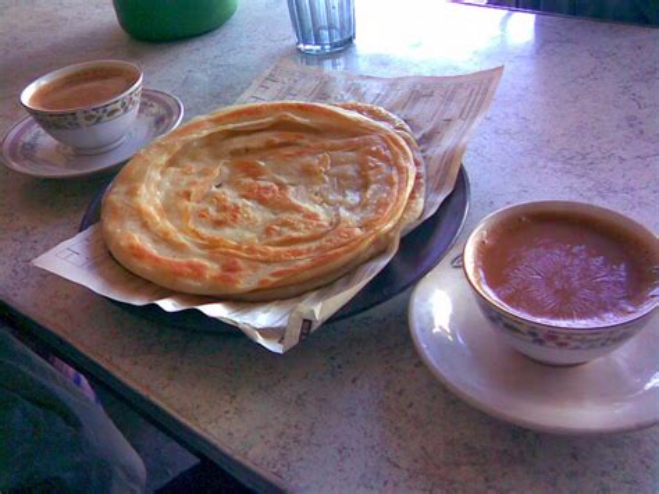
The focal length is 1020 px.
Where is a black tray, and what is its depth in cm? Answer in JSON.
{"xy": [376, 291], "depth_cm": 57.7}
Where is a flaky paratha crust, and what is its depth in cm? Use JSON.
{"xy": [260, 199], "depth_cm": 65.6}
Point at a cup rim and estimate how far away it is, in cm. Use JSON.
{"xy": [72, 70], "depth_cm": 78.1}
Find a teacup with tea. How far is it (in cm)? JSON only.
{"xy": [86, 103], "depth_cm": 75.8}
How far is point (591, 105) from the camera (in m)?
0.756
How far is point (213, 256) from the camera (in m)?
0.607
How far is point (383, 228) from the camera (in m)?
0.606
